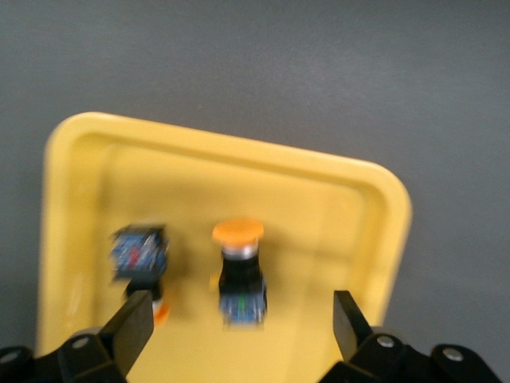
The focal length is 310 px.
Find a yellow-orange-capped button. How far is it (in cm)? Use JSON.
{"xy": [237, 231], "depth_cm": 23.0}
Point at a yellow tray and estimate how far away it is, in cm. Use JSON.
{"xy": [333, 213], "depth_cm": 25.0}
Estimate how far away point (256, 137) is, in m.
0.246
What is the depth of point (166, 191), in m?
0.256
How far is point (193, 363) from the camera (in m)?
0.285
